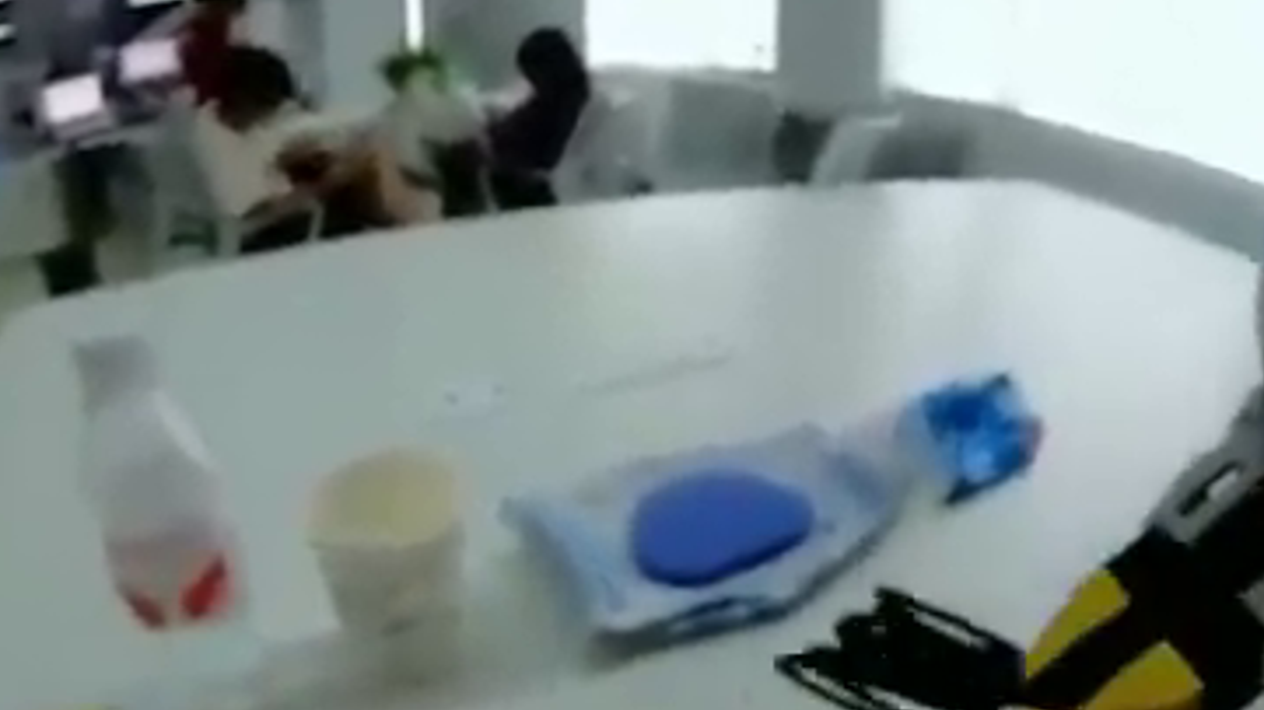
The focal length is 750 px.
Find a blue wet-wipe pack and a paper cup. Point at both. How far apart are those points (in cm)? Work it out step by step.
Blue wet-wipe pack: pixel (688, 543), depth ≈ 37.5 cm
Paper cup: pixel (386, 508), depth ≈ 30.9 cm
Difference across the image ≈ 14.3 cm
Depth difference = 37.5 - 30.9 = 6.6 cm
Total distance = sqrt(difference across the image^2 + depth difference^2) = sqrt(14.3^2 + 6.6^2) = 15.7 cm
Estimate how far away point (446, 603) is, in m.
0.301
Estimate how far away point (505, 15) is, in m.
5.015
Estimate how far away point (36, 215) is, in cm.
311.0
